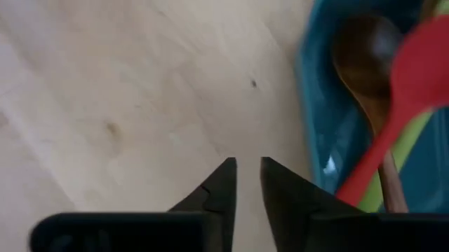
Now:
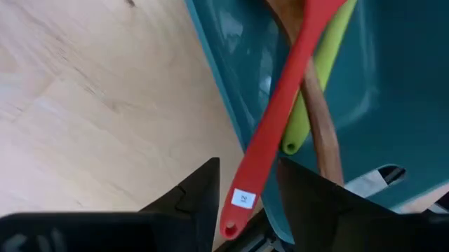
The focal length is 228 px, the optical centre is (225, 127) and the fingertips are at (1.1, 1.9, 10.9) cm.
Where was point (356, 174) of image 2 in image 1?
out of view
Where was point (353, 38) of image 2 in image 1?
[428, 140]
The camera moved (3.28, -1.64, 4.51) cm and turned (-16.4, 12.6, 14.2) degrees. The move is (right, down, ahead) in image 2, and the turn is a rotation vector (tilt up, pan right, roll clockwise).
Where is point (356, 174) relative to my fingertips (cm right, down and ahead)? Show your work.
Same point in image 1: out of view, so can't triangulate
Depth ~ 17.3 cm
Right of the camera = (x - centre x) * depth / focal length = (356 - 225) * 17.3 / 228 = 9.9 cm
Down from the camera = (y - centre y) * depth / focal length = (174 - 127) * 17.3 / 228 = 3.6 cm
From the fingertips = (right, down, depth) - fingertips = (9.9, 3.6, 17.3) - (1.1, 1.9, 10.9) = (8.8, 1.7, 6.4) cm
Between the fingers? no
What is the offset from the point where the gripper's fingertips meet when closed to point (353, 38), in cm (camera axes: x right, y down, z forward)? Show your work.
Same point in image 1: (428, 140)
Lens distortion: small
Without the rotation = (428, 140) rotated by (16.4, -12.6, -14.2) degrees = (349, 37)
Disparity in x = 349 - 353 = -4 px, too small to triangulate
Depth ~ 17.7 cm
Right of the camera ~ 10.1 cm
Down from the camera ~ -7.0 cm
From the fingertips = (right, down, depth) - fingertips = (10.1, -7.0, 17.7) - (1.1, 1.9, 10.9) = (9.0, -8.9, 6.8) cm
Between the fingers? no
